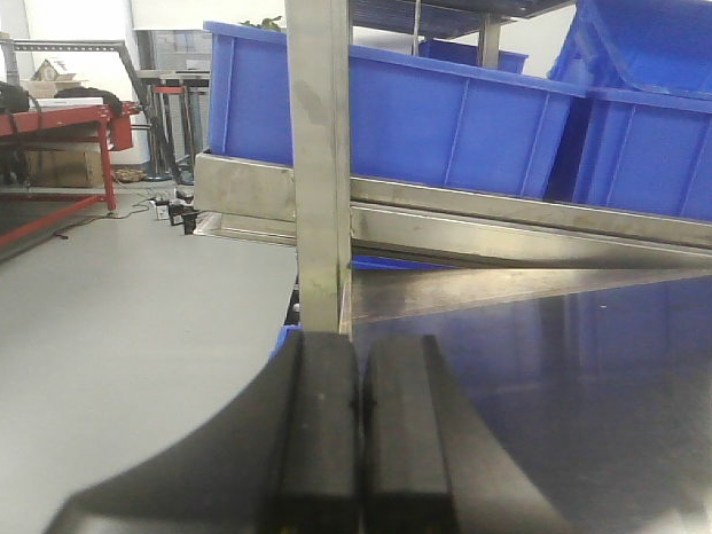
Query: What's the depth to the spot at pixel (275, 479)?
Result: Maybe 7 cm.
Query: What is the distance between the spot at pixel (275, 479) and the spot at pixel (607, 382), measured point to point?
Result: I'd say 40 cm.
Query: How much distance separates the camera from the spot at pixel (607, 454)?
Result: 34 cm, roughly.
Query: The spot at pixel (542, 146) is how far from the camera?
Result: Estimated at 72 cm.
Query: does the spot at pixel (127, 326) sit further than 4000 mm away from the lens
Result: No.
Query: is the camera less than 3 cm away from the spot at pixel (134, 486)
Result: No.
